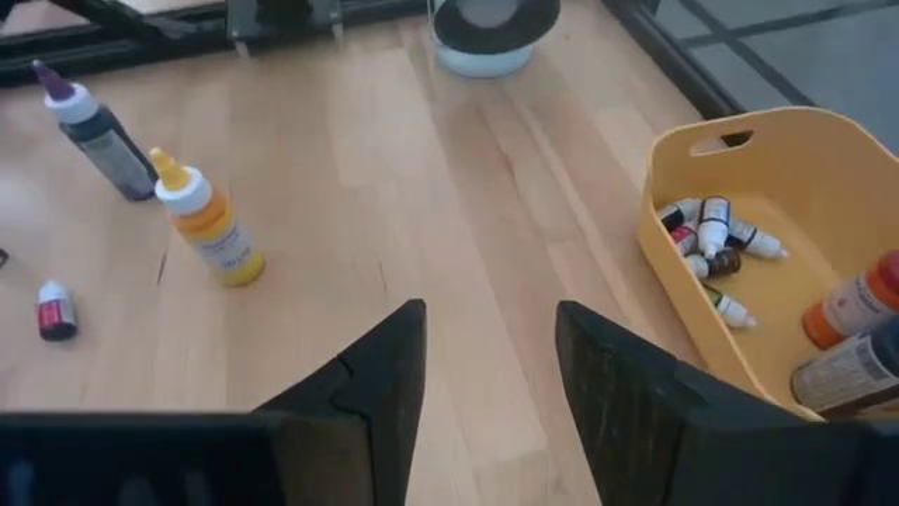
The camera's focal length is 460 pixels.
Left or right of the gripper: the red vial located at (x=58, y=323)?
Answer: That's left.
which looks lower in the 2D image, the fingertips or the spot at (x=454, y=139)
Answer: In the 2D image, the fingertips appear lower than the spot at (x=454, y=139).
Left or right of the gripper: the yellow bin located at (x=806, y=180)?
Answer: That's right.
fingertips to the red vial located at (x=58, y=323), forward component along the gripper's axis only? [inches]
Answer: 7.0 inches ahead.
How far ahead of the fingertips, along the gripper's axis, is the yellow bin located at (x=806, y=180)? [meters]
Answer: 0.227 meters in the pointing direction.
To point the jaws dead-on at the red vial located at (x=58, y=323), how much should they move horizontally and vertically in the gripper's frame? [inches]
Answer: Move the gripper 11.0 inches left and 3.9 inches down.
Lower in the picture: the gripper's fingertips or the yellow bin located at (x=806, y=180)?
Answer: The gripper's fingertips are lower in the picture.
